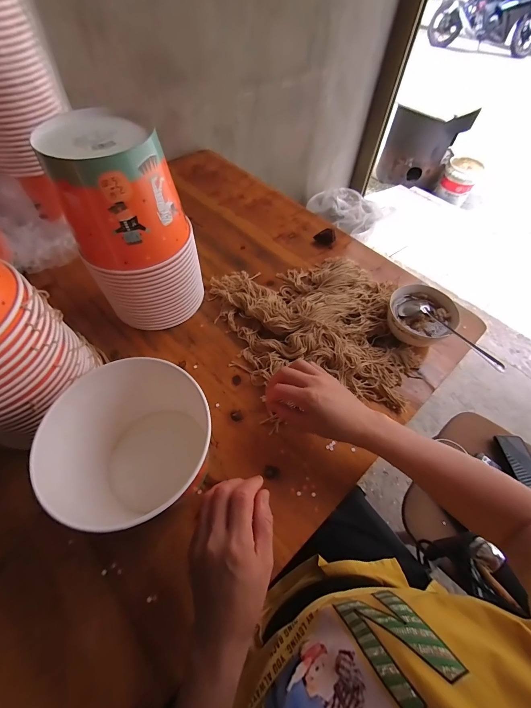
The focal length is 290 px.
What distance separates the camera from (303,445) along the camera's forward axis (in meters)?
0.41

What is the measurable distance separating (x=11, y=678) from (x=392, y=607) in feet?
1.25

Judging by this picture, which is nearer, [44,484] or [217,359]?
[44,484]

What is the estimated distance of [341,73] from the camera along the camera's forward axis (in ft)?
3.30

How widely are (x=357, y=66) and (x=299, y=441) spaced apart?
1326 mm

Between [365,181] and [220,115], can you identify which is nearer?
[220,115]

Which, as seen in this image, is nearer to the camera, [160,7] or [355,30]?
[160,7]

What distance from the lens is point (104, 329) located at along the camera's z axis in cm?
50.9

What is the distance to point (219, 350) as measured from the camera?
1.612 ft

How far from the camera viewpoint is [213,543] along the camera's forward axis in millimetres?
257

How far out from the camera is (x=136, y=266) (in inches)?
15.46

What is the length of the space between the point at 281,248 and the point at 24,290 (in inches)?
17.91

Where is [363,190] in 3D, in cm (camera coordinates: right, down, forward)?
(48.1, -80.8, 144.3)

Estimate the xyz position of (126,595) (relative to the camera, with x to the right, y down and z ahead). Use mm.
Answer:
(-154, 268, 324)

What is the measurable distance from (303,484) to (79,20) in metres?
0.89

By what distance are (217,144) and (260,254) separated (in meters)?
0.51

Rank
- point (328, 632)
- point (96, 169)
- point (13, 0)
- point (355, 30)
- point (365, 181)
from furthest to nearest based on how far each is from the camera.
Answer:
point (365, 181) → point (355, 30) → point (13, 0) → point (96, 169) → point (328, 632)

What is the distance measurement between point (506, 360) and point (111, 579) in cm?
163.6

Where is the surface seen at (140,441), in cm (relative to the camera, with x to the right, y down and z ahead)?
(-16.0, 11.2, 37.5)

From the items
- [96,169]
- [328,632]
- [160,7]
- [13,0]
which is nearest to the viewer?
[328,632]

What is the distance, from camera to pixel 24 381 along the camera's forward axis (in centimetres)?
31.4

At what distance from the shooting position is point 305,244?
63.6 centimetres

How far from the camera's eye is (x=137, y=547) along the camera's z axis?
13.78 inches
